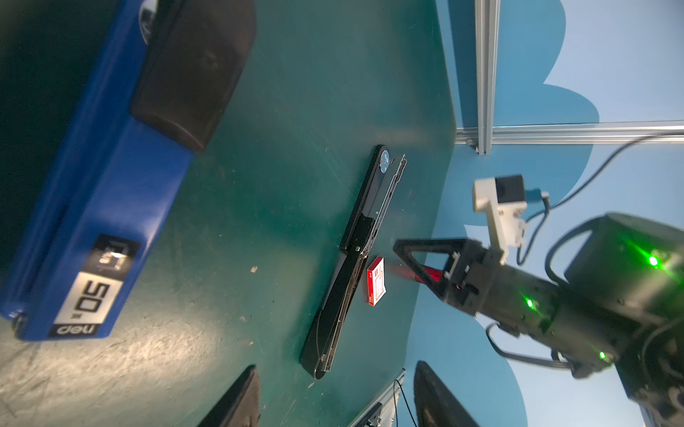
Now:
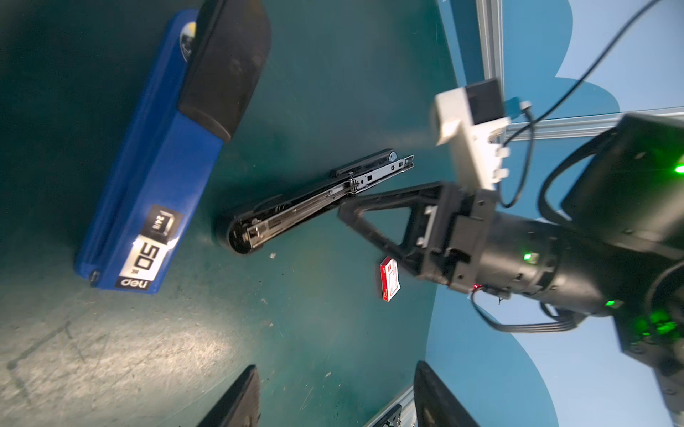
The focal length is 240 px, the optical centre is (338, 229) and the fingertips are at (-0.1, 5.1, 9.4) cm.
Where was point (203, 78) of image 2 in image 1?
[166, 75]
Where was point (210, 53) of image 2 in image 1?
[174, 43]
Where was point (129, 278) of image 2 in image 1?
[69, 324]
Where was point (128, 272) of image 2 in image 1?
[67, 318]
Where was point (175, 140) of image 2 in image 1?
[128, 151]
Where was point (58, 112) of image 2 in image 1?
out of view
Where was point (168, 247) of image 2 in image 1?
[122, 283]
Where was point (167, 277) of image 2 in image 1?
[127, 303]
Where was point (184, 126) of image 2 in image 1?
[141, 134]
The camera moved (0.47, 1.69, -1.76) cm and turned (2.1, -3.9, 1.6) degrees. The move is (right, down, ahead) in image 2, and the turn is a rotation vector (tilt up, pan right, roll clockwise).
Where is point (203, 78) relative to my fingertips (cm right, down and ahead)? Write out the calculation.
Same point in image 1: (166, 75)
Lens distortion: small, but non-square pixels can throw off triangulation
Estimated depth: about 10.2 cm
Right of the camera: about -5.7 cm
Down from the camera: about -6.0 cm
Offset = (right, down, depth) - fingertips = (-5.7, -6.0, 10.2) - (-0.1, 5.1, 9.4) = (-5.6, -11.1, 0.8) cm
Would closing now pinch that exact spot? no
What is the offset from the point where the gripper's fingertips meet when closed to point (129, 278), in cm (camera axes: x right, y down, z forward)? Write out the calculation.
Same point in image 1: (69, 324)
Lens distortion: small
With the camera's turn undone = (69, 324) rotated by (-2.1, 3.9, -1.6) degrees = (102, 334)
Disparity in y = 334 - 278 = 56 px
Pixels from centre = 334 - 229 = 105 px
Depth = (focal length * move down - pixels from centre * move ahead) / disparity = (240 * 1.69 - 105 * (-1.76)) / 56 = (405.6 - (-184.8)) / 56 = 590.4 / 56 = 10.5 cm
Right of the camera: about -9.1 cm
Down from the camera: about 2.0 cm
Offset = (right, down, depth) - fingertips = (-9.1, 2.0, 10.5) - (-0.1, 5.1, 9.4) = (-9.0, -3.1, 1.1) cm
Would closing now pinch that exact spot? no
